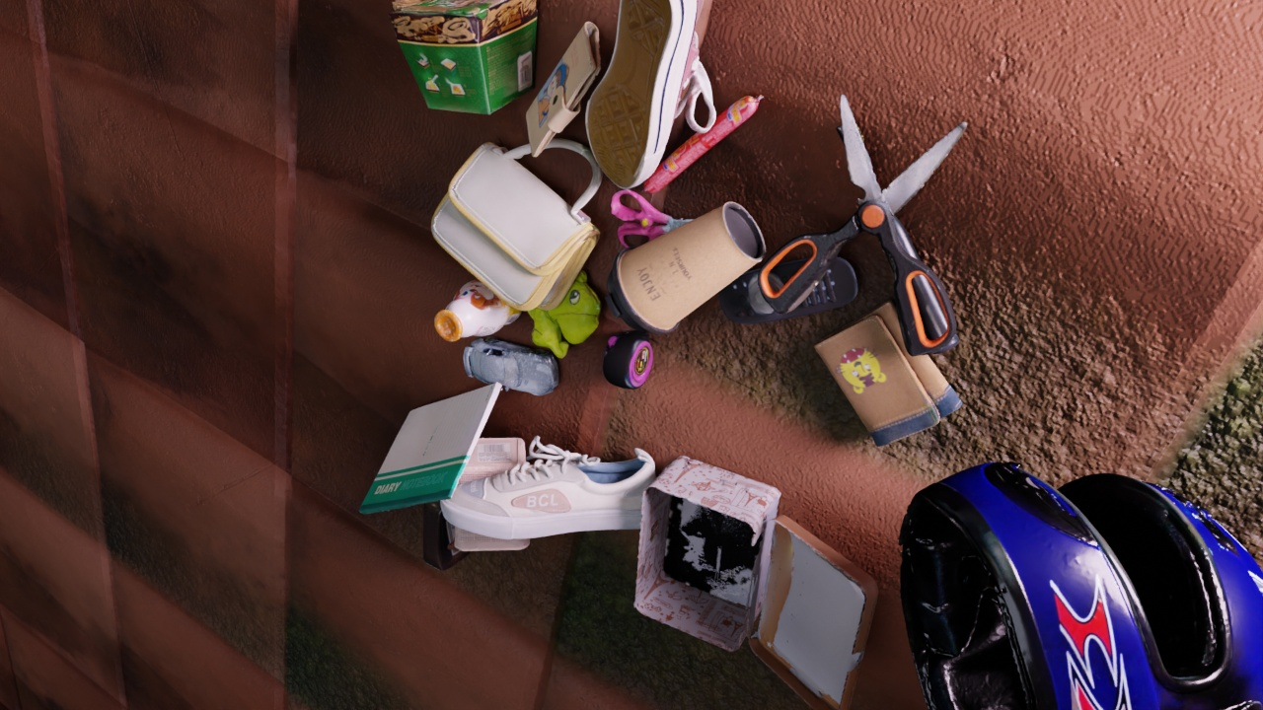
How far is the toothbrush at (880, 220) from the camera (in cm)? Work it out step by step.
Opposite edges: (953, 128), (945, 352)
True span across the line of sight ~ 19.2 cm
Span in the image = sqrt((953 - 945)**2 + (352 - 128)**2) = 224 px
Focal length ~ 910 px
Depth = focal length * true span / span in the image = 910 * 19.2 / 224 = 78.0 cm
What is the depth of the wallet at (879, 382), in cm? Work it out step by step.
Opposite edges: (854, 323), (923, 430)
True span across the line of sight ~ 11.5 cm
Span in the image = sqrt((923 - 854)**2 + (430 - 323)**2) = 127 px
Depth = focal length * true span / span in the image = 910 * 11.5 / 127 = 82.4 cm
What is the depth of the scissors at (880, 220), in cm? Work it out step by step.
Opposite edges: (964, 122), (909, 354)
True span across the line of sight ~ 20.1 cm
Span in the image = sqrt((964 - 909)**2 + (354 - 122)**2) = 238 px
Depth = focal length * true span / span in the image = 910 * 20.1 / 238 = 76.9 cm
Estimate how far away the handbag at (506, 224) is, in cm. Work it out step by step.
Opposite edges: (525, 144), (524, 311)
True span across the line of sight ~ 17.3 cm
Span in the image = sqrt((525 - 524)**2 + (311 - 144)**2) = 167 px
Depth = focal length * true span / span in the image = 910 * 17.3 / 167 = 94.3 cm
